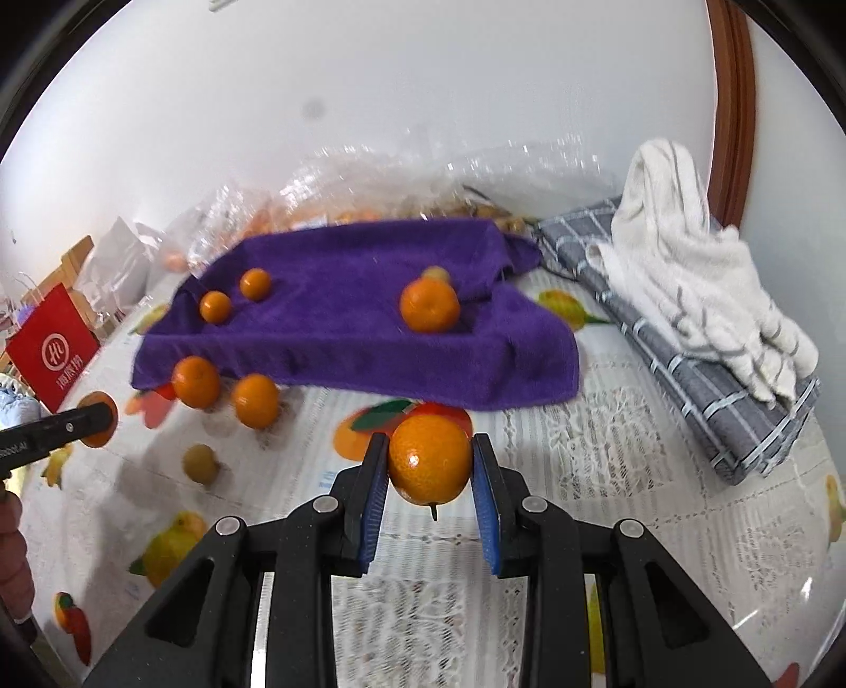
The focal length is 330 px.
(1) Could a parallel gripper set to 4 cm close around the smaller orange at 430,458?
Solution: Yep.
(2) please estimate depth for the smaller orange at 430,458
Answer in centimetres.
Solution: The smaller orange at 430,458 lies at roughly 10.3 cm from the camera.
